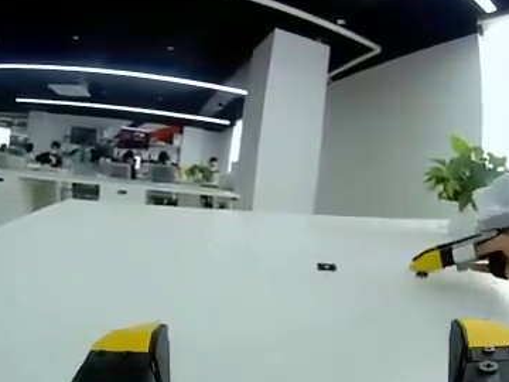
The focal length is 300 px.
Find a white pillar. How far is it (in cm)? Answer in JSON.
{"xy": [289, 65], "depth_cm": 300.6}
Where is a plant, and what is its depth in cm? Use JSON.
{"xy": [467, 171], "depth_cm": 96.7}
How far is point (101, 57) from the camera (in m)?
3.581
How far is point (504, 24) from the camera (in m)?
1.999
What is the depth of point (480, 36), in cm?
218.6
